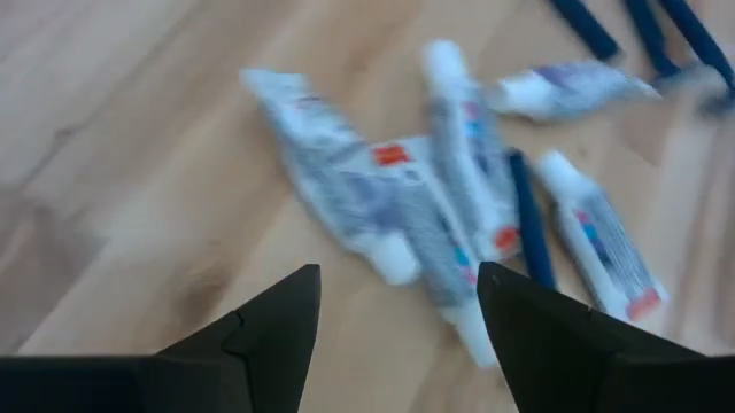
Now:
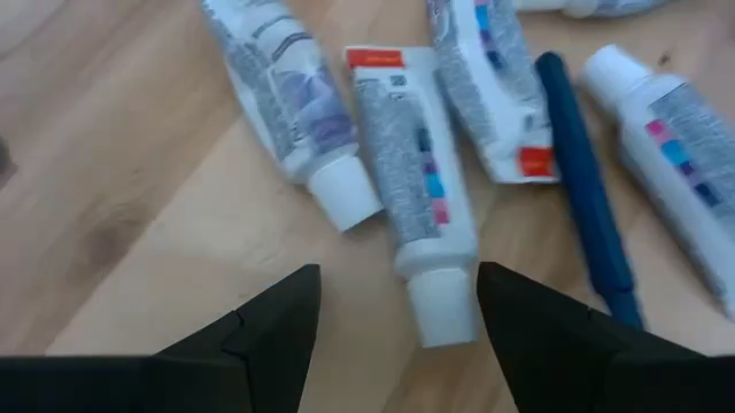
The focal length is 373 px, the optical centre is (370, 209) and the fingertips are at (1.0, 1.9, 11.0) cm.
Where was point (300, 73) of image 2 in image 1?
[359, 175]
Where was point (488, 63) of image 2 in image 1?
[478, 166]
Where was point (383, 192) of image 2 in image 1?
[420, 262]
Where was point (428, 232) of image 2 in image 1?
[464, 292]
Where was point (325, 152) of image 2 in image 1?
[385, 235]
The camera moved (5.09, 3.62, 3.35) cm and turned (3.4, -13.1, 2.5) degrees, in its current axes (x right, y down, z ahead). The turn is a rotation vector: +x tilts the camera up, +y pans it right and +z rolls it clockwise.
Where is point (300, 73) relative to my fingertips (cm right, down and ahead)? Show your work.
Same point in image 1: (359, 175)
Lens distortion: small
Corrected for the turn = (359, 175) rotated by (-3.4, 13.1, -2.5) degrees = (444, 196)
Parallax in x = 444 - 300 = 144 px
Pixels from centre = 444 - 370 = 74 px
Depth = (focal length * move right - pixels from centre * move ahead) / parallax = (373 * 5.09 - 74 * 3.35) / 144 = (1898.57 - 247.9) / 144 = 1650.67 / 144 = 11.5 cm
Right of the camera = (x - centre x) * depth / focal length = (300 - 370) * 11.5 / 373 = -2.2 cm
Down from the camera = (y - centre y) * depth / focal length = (73 - 209) * 11.5 / 373 = -4.2 cm
From the fingertips = (right, down, depth) - fingertips = (-2.2, -4.2, 11.5) - (1.0, 1.9, 11.0) = (-3.2, -6.1, 0.5) cm
Between the fingers? no
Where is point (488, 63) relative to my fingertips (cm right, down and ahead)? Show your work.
Same point in image 1: (478, 166)
Lens distortion: small
Corrected for the turn = (478, 166) rotated by (-3.4, 13.1, -2.5) degrees = (576, 178)
Parallax in y = 178 - 63 = 115 px
Pixels from centre = 178 - 209 = -31 px
Depth = (focal length * move down - pixels from centre * move ahead) / parallax = (373 * 3.62 - (-31) * 3.35) / 115 = (1350.26 - (-103.85)) / 115 = 1454.11 / 115 = 12.6 cm
Right of the camera = (x - centre x) * depth / focal length = (488 - 370) * 12.6 / 373 = 4.0 cm
Down from the camera = (y - centre y) * depth / focal length = (63 - 209) * 12.6 / 373 = -4.9 cm
From the fingertips = (right, down, depth) - fingertips = (4.0, -4.9, 12.6) - (1.0, 1.9, 11.0) = (3.0, -6.8, 1.6) cm
Between the fingers? no
